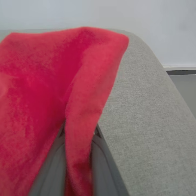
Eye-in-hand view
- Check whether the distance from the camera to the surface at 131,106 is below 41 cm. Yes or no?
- yes
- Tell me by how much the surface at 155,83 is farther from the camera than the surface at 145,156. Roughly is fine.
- Depth difference is 9 cm.
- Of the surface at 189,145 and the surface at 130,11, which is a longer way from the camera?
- The surface at 130,11 is deeper.
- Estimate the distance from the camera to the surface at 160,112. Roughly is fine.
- Estimated at 22 cm.
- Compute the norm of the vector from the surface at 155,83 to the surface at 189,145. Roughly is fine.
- Estimated: 11 cm.
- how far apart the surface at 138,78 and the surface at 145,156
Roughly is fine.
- It comes to 14 cm.
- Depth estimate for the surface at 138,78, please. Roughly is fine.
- Depth: 26 cm.
